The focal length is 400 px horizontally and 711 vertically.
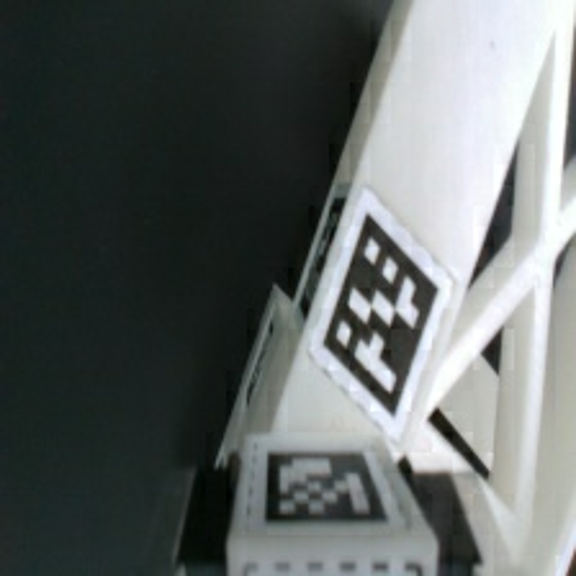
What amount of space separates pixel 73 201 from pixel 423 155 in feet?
0.511

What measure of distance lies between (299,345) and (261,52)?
0.113 metres

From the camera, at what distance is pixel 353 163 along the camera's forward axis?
9.6 cm

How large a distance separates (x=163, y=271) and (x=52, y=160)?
54 mm

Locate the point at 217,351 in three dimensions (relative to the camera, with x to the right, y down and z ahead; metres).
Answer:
(-0.035, 0.018, 0.191)

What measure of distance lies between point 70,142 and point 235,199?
0.238 ft

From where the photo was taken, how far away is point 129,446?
192 millimetres

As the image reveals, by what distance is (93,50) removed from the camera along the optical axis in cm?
17.7

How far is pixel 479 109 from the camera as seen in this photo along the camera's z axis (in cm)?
9.0

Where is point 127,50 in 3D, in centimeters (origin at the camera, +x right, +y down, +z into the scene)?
(-7.2, -5.7, 17.8)

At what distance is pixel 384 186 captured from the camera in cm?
9.0

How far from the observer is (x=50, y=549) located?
0.632ft

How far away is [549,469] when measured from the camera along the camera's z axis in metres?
0.106

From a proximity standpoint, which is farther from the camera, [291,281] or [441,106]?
[291,281]

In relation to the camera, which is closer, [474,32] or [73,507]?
[474,32]

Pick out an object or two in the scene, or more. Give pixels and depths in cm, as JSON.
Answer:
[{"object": "slanted white chair slab", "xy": [451, 155], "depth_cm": 9.0}]

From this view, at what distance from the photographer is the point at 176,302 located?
0.617 ft
